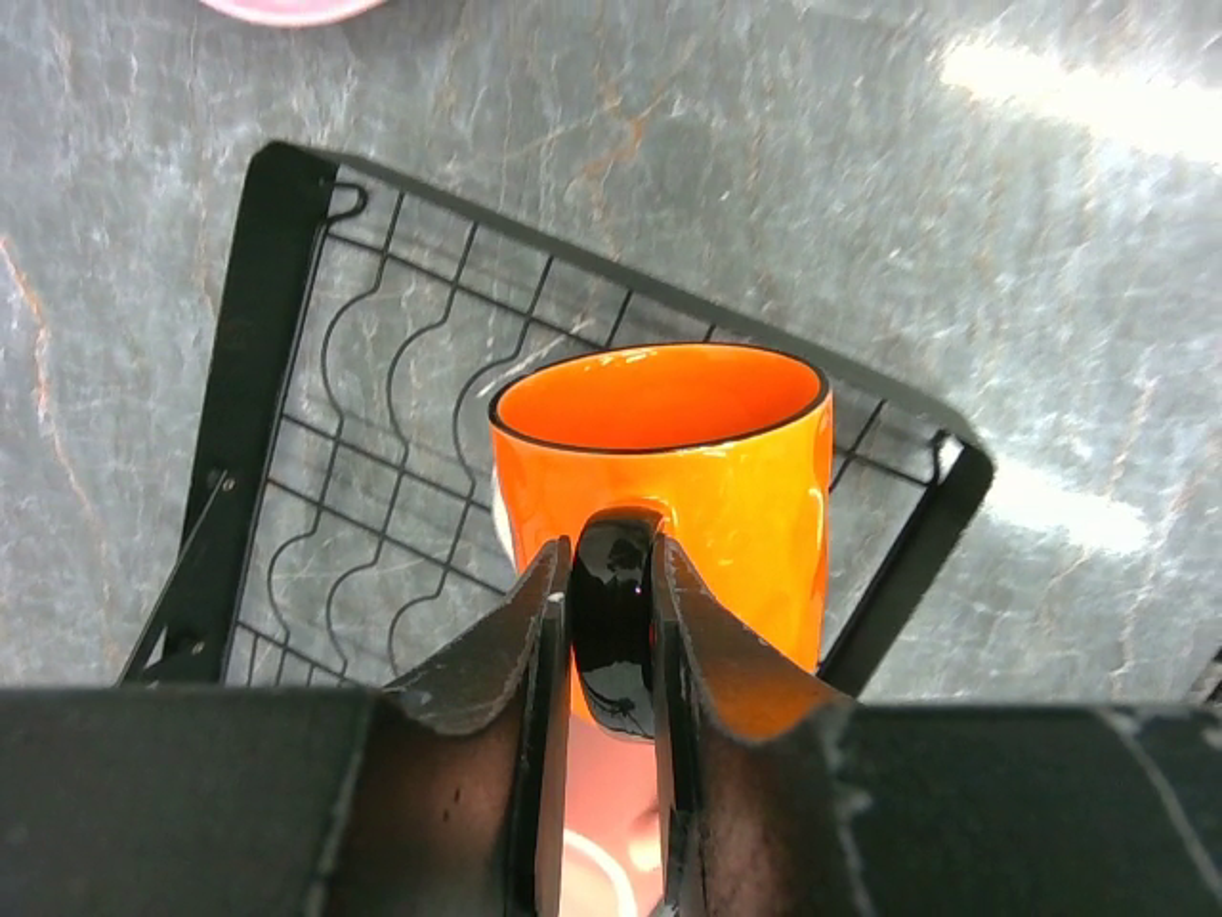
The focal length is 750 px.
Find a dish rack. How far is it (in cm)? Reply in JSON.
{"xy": [384, 300], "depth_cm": 35.1}
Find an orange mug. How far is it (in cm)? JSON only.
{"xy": [722, 419], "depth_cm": 22.9}
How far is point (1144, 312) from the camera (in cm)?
27.6
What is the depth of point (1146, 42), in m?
0.254
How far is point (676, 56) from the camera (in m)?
0.292
